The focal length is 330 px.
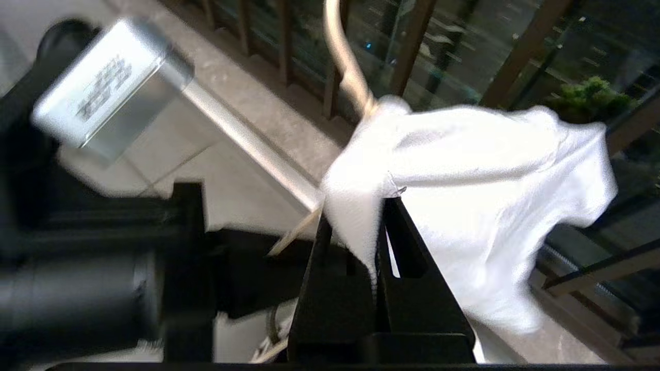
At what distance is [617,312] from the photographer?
55.5 centimetres

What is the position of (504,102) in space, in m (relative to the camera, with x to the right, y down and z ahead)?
(0.219, -0.105, 0.418)

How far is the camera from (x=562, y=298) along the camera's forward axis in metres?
0.550

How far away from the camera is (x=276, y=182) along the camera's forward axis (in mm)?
955

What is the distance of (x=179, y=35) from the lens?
0.899m

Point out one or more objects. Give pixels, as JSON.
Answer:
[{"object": "garment", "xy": [464, 170]}]

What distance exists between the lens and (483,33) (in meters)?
0.402

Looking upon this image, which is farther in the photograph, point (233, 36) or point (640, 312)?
point (233, 36)

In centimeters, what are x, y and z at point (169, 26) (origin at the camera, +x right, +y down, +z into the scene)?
(-44.6, -44.1, 91.6)

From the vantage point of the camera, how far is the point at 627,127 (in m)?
0.327

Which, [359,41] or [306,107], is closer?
[359,41]

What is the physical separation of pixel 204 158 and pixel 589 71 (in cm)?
90.6

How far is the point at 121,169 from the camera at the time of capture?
95.4 cm

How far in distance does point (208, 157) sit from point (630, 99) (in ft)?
3.050

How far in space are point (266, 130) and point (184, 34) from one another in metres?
0.397

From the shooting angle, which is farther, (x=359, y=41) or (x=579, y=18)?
(x=359, y=41)

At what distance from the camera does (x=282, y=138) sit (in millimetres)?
756

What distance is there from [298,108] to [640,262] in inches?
25.22
